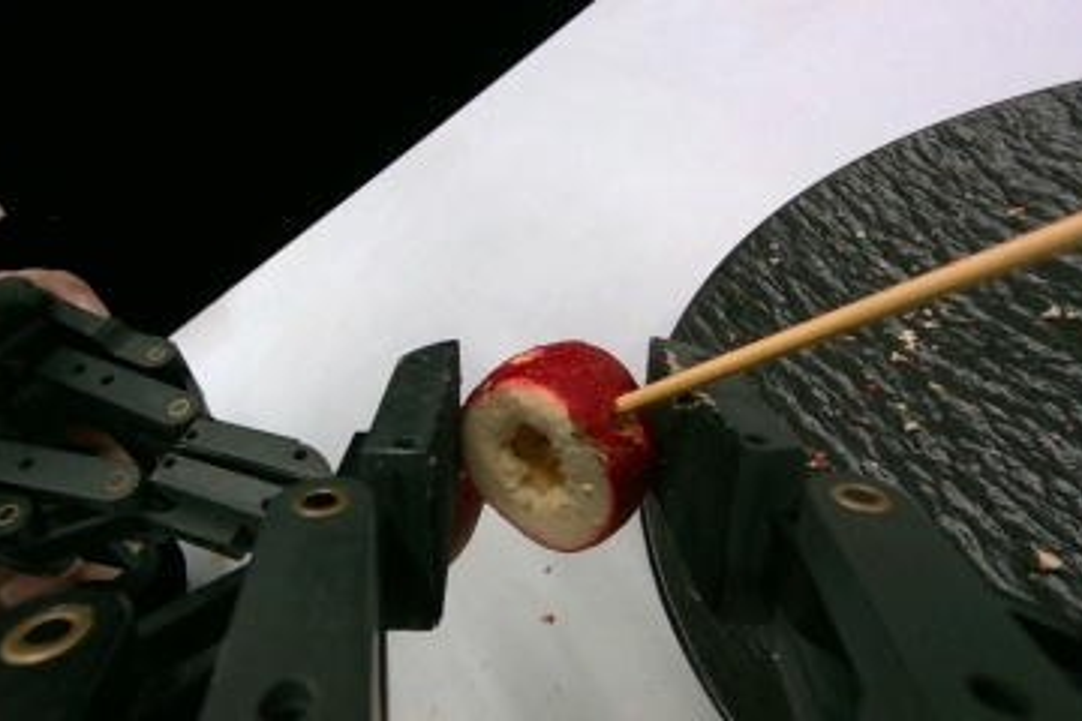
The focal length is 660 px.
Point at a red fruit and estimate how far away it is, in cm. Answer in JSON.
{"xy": [557, 458], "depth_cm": 9.3}
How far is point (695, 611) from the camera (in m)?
0.142
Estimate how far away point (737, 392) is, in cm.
8.4
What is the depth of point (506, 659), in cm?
18.0
